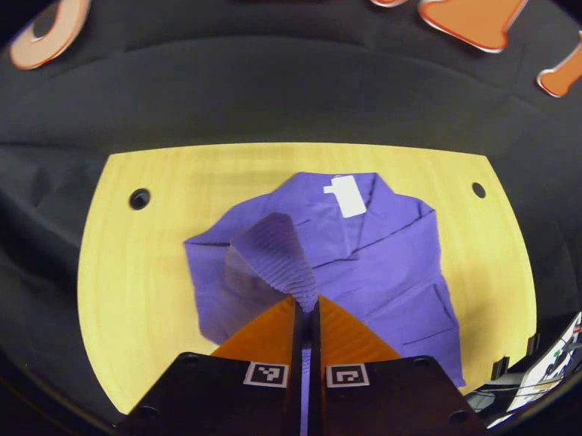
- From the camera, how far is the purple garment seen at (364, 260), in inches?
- Somewhere near 16.5 inches.
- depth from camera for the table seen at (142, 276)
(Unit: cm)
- About 38.6 centimetres from the camera.
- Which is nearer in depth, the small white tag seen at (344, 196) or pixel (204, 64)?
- Pixel (204, 64).
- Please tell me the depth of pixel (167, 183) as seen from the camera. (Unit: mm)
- The depth is 483 millimetres.
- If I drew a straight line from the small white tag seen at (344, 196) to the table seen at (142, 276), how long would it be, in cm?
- It comes to 45.1 centimetres.
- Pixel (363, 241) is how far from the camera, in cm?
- 43.8 centimetres.
